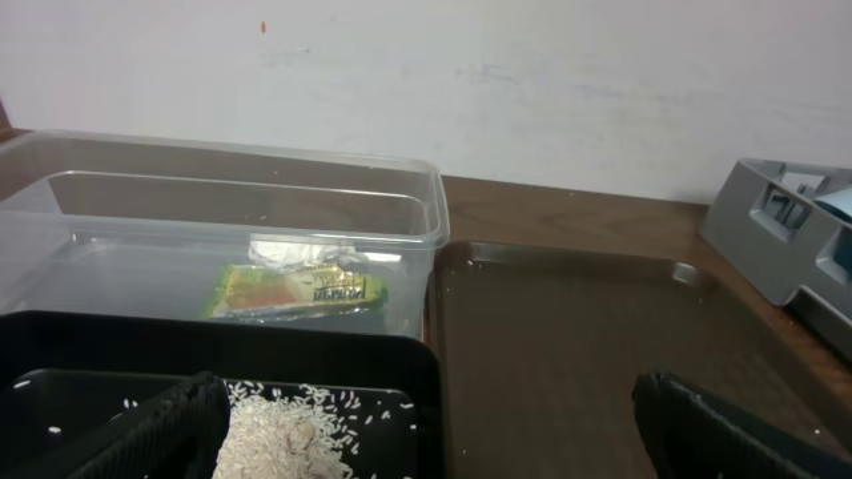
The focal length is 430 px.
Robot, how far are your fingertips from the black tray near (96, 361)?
28 cm
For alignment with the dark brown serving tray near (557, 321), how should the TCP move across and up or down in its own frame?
right 11 cm, down 15 cm
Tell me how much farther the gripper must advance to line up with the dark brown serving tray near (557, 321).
23 cm
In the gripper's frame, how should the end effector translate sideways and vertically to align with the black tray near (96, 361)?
left 21 cm, down 12 cm
